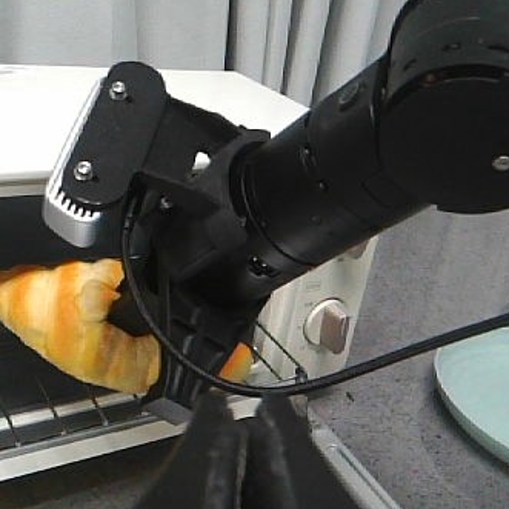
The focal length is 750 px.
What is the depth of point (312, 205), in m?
0.279
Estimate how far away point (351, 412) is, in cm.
55.0
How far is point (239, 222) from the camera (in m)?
0.298
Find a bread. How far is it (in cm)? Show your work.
Pixel: (56, 306)
Endpoints: (68, 263), (73, 375)
Size in the image = sqrt((73 - 68)^2 + (375 - 263)^2) = 112 px
True size ≈ 6.1 cm
Depth = focal length * true size / size in the image = 750 * 6.1 / 112 = 40.8 cm
